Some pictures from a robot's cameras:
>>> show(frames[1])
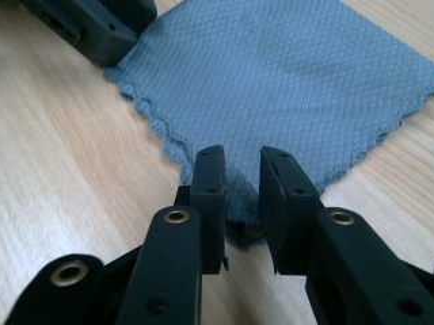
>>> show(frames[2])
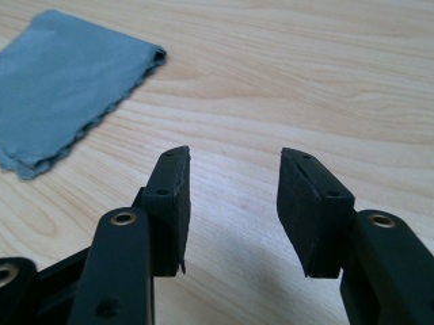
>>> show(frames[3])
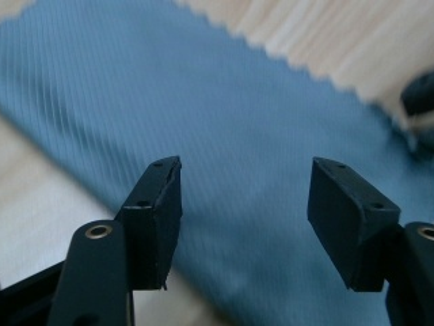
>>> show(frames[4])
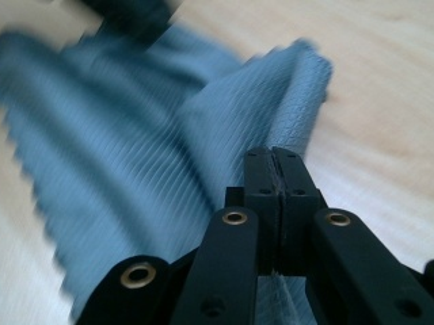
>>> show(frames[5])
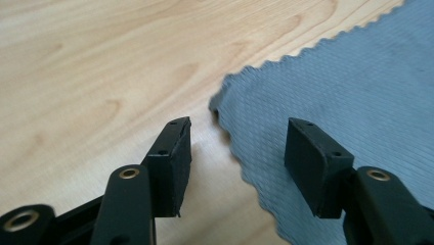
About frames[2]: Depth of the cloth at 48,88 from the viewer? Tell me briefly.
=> Approximately 0.202 m.
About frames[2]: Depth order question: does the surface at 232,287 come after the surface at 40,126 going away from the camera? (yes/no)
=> no
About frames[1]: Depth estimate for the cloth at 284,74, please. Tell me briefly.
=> Approximately 0.137 m.
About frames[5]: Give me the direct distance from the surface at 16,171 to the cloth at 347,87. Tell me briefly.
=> Approximately 0.181 m.
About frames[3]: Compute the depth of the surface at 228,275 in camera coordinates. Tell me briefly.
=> Around 0.113 m.
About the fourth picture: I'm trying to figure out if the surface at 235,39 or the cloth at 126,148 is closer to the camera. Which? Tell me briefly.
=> The cloth at 126,148, by the look of it.
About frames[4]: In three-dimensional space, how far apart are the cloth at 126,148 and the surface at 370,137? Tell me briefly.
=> About 0.132 m.
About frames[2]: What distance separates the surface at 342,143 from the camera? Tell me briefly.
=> That's 0.158 m.
